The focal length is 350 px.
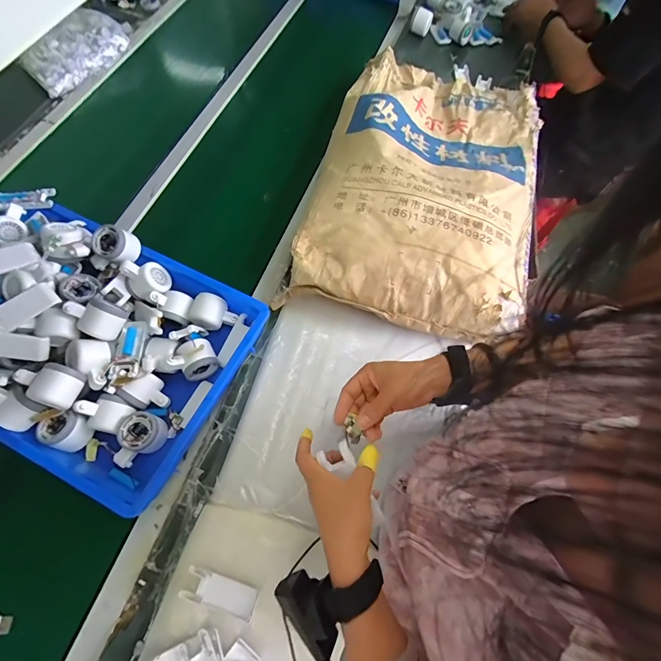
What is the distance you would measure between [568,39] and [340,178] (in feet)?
2.994

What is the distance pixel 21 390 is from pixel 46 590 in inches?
12.45

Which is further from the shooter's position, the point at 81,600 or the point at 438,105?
the point at 438,105

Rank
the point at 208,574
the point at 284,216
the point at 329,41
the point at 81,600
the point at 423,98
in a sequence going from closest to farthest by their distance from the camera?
the point at 208,574 < the point at 81,600 < the point at 423,98 < the point at 284,216 < the point at 329,41

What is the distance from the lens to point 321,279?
2.055ft

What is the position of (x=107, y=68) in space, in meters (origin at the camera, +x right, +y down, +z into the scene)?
(-0.599, -0.702, 0.941)

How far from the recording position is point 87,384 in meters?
0.541

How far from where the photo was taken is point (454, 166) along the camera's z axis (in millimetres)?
753

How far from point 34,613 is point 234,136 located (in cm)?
103.1

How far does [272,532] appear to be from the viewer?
52.8 centimetres

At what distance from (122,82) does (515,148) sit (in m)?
1.072

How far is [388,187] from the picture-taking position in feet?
2.130

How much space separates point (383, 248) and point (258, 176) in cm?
54.2

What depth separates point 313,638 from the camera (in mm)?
313

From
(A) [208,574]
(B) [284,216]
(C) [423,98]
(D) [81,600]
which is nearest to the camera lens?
(A) [208,574]

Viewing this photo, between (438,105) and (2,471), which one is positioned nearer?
(2,471)

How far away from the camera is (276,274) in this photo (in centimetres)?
72.1

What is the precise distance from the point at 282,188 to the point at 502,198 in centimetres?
55.0

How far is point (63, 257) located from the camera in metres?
0.582

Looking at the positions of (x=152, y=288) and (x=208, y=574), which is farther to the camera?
(x=152, y=288)

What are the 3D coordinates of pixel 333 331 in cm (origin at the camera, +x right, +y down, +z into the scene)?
(0.6, 0.2, 65.5)

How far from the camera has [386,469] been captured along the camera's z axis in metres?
0.523

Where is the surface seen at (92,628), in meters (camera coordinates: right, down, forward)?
(-0.324, 0.406, 0.477)
